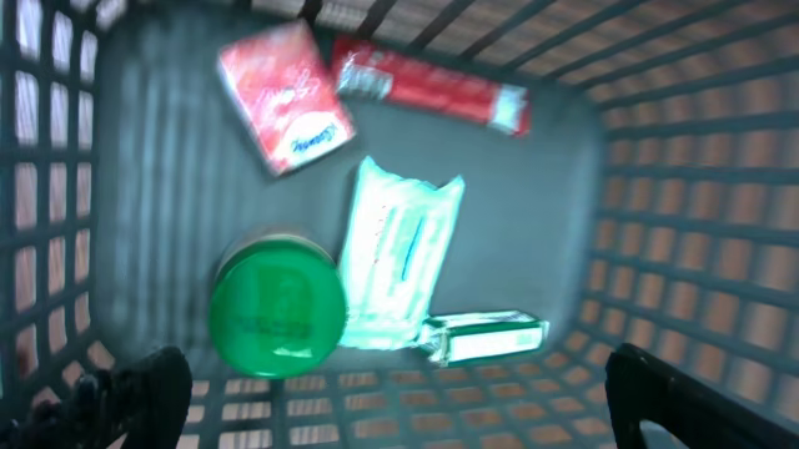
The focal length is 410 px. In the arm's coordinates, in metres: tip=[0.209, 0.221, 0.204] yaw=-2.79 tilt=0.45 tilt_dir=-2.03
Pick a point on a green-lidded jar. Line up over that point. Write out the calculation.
Green-lidded jar: at (279, 299)
Where the gripper would land: (325, 263)
Offset right in the image ≈ -0.023 m
Offset up in the image ≈ -0.016 m
Image right, in the arm's axes = (cos(yaw), sin(yaw)) = (cos(-2.79), sin(-2.79)) = (-0.939, -0.344)
Image up, in the arm's axes = (-sin(yaw), cos(yaw)) = (0.344, -0.939)
Move = offset right × image right + offset up × image up = -0.023 × (-0.939, -0.344) + (-0.016) × (0.344, -0.939) = (0.016, 0.023) m
Goal = tip + move = (0.209, 0.221) + (0.016, 0.023) = (0.225, 0.244) m
Distance to move = √(0.016² + 0.023²) = 0.028 m
Lined up to begin with (within 0.02 m)? 0.028 ≥ 0.02, so no
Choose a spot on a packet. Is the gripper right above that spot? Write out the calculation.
Packet: at (376, 74)
Where the gripper would land: (325, 263)
Offset right in the image ≈ 0.045 m
Offset up in the image ≈ 0.105 m
Image right, in the arm's axes = (cos(yaw), sin(yaw)) = (cos(-2.79), sin(-2.79)) = (-0.939, -0.344)
Image up, in the arm's axes = (-sin(yaw), cos(yaw)) = (0.344, -0.939)
Move = offset right × image right + offset up × image up = 0.045 × (-0.939, -0.344) + 0.105 × (0.344, -0.939) = (-0.006, -0.114) m
Goal = tip + move = (0.209, 0.221) + (-0.006, -0.114) = (0.203, 0.107) m
Distance to move = √((-0.006)² + (-0.114)²) = 0.114 m
Lined up (within 0.02 m)? 0.114 ≥ 0.02, so no
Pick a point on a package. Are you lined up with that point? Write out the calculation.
Package: at (403, 216)
Where the gripper would land: (325, 263)
Offset right in the image ≈ 0.059 m
Offset up in the image ≈ 0.013 m
Image right, in the arm's axes = (cos(yaw), sin(yaw)) = (cos(-2.79), sin(-2.79)) = (-0.939, -0.344)
Image up, in the arm's axes = (-sin(yaw), cos(yaw)) = (0.344, -0.939)
Move = offset right × image right + offset up × image up = 0.059 × (-0.939, -0.344) + 0.013 × (0.344, -0.939) = (-0.051, -0.033) m
Goal = tip + move = (0.209, 0.221) + (-0.051, -0.033) = (0.158, 0.188) m
Distance to move = √((-0.051)² + (-0.033)²) = 0.061 m
Lined up (within 0.02 m)? 0.061 ≥ 0.02, so no
